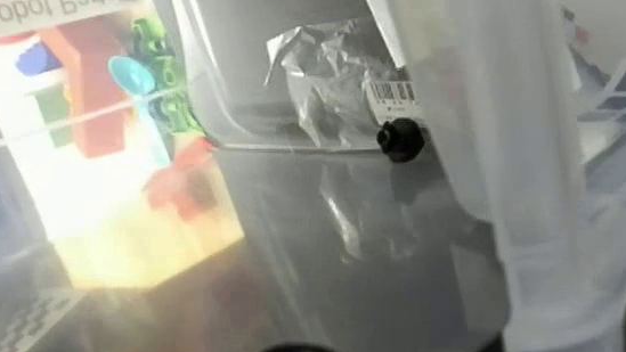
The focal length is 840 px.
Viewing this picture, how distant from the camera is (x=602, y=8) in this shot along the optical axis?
320mm

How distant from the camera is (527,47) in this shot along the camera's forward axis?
0.435ft

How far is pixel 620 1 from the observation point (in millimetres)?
321

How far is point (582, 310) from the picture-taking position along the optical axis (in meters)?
0.14
